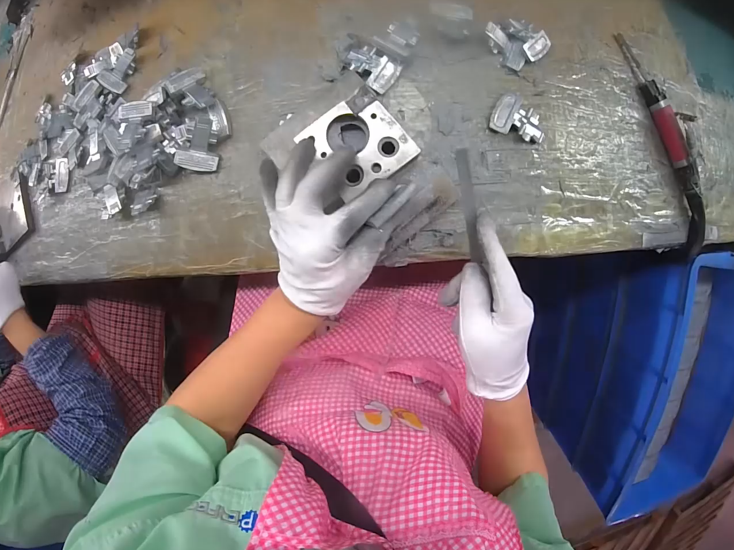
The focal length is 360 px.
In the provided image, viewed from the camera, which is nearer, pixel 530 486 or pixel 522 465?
pixel 530 486

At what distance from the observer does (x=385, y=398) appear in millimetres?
358

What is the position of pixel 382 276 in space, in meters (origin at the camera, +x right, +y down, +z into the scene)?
(0.027, 0.003, 0.617)

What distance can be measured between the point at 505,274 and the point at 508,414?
0.14 metres

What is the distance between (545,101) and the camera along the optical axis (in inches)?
12.63

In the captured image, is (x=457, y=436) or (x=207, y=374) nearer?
(x=207, y=374)

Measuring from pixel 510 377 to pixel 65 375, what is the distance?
56.1 cm

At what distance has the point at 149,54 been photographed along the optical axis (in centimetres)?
32.4

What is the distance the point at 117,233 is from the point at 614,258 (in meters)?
0.84

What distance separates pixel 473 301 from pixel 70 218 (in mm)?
518

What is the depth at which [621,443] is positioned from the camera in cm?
47.9

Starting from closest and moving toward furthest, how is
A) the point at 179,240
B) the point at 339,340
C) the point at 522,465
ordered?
the point at 522,465, the point at 179,240, the point at 339,340

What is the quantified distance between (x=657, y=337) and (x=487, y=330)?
0.44m

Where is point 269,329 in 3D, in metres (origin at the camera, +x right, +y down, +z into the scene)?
(-0.084, 0.048, 0.297)

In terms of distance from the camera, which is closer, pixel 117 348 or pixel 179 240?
pixel 179 240

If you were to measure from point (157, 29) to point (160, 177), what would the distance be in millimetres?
215

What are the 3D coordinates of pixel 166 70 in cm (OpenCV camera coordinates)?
(-24.3, -25.3, 33.0)

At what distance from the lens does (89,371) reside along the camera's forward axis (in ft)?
1.30

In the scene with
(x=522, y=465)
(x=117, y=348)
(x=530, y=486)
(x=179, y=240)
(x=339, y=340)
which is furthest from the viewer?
(x=117, y=348)

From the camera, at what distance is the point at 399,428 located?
0.892ft

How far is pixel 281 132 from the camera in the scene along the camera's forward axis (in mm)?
319

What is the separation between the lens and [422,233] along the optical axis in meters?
0.35

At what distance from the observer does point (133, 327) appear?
55.4 centimetres
